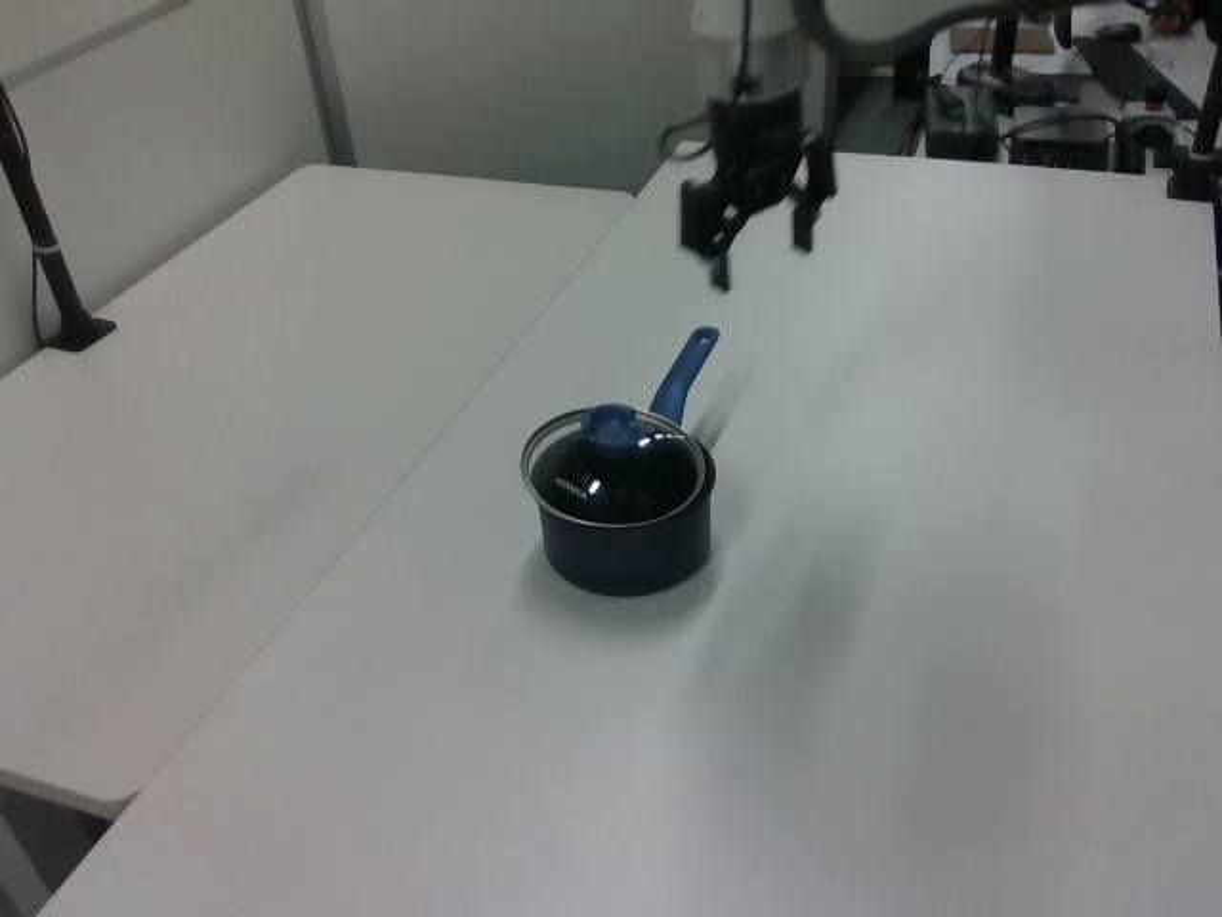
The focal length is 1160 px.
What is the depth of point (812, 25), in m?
0.769
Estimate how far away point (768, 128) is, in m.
0.901
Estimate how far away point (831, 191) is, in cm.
100.3
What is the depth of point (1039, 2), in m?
0.744
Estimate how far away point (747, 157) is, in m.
0.916
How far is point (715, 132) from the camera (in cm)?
92.6
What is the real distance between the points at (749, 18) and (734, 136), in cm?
9.6
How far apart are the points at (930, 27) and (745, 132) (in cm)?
18.2
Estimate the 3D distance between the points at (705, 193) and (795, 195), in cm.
9.4
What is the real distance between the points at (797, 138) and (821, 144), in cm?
5.9
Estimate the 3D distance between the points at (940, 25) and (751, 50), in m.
0.149
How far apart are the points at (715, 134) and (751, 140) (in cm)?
3.5
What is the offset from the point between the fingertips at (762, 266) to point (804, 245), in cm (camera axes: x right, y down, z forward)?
3.8, -2.0, 0.9
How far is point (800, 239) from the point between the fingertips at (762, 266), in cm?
4.4
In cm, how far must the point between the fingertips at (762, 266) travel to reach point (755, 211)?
6.6
